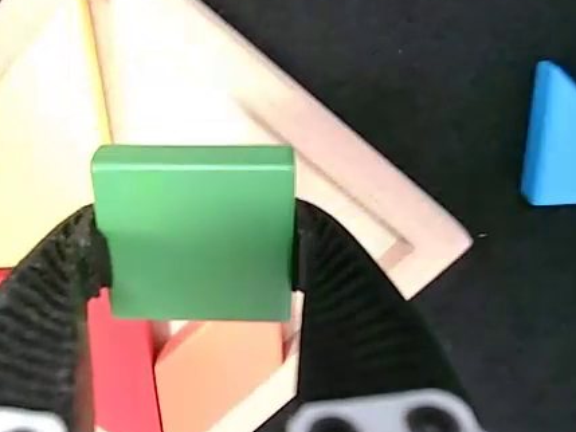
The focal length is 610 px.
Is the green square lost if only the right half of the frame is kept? yes
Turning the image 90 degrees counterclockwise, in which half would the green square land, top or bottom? bottom
